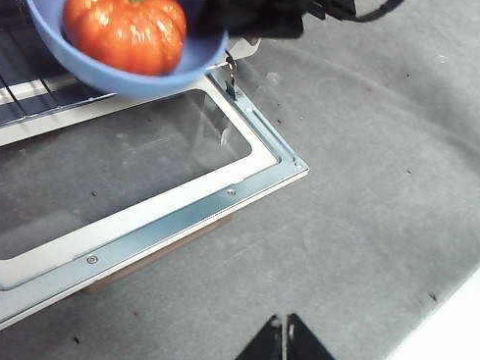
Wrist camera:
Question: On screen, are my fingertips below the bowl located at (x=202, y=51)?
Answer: Yes.

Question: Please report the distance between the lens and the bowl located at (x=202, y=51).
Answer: The depth is 13.7 in.

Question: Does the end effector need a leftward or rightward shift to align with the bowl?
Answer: For the bowl, it's left.

